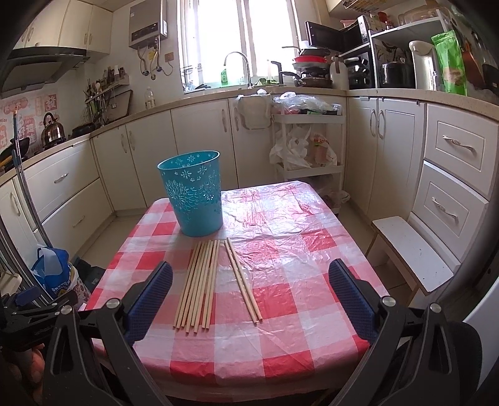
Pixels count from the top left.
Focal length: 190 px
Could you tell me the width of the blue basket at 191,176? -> 4.1 in.
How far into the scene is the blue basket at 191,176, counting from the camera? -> 12.9 in.
